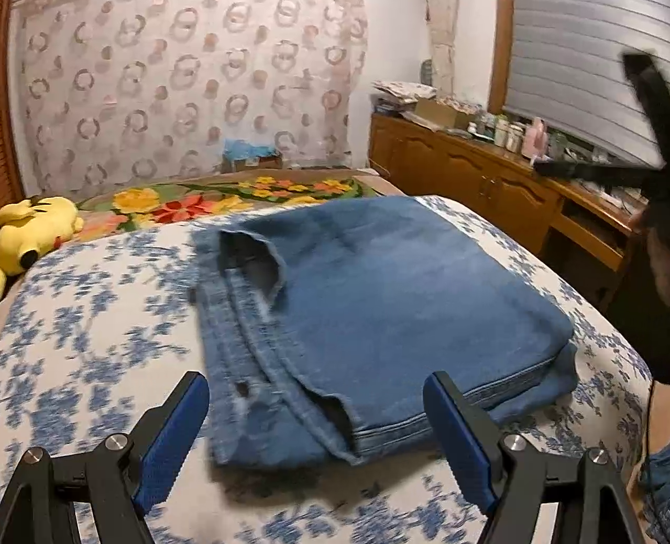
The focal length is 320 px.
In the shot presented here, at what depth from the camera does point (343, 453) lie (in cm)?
14.3

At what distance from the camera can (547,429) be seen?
0.189 m

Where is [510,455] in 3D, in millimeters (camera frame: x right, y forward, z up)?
(45, 63, -45)

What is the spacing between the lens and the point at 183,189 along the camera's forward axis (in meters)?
1.177

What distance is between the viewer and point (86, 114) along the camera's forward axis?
1.313m

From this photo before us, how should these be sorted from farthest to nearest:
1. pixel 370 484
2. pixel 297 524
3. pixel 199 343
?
pixel 199 343, pixel 370 484, pixel 297 524

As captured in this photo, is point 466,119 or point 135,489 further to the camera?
point 466,119

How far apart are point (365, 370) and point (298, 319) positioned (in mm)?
63

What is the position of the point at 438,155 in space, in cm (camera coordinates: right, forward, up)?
(57.3, 165.0, 64.8)

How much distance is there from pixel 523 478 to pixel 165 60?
2088 mm

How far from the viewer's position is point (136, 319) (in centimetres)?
24.1

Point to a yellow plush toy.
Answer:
(35, 231)

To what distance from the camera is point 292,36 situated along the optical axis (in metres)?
1.594

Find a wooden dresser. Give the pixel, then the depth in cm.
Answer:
[480,178], 142.0 cm

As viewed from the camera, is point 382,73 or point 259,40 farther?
point 382,73

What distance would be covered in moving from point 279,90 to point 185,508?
2085 millimetres

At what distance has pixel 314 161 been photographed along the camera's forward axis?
6.906 feet

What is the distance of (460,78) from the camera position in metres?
1.738

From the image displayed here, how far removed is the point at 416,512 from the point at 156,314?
25.0 centimetres
